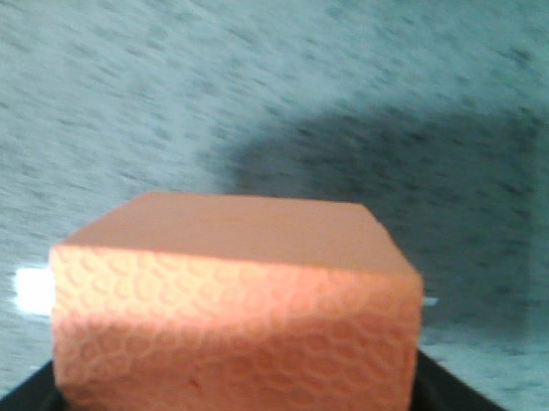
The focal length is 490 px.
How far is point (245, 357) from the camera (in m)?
0.08
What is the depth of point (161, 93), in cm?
16.9
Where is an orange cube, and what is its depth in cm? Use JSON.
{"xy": [236, 332], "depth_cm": 8.0}
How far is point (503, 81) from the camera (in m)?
0.15
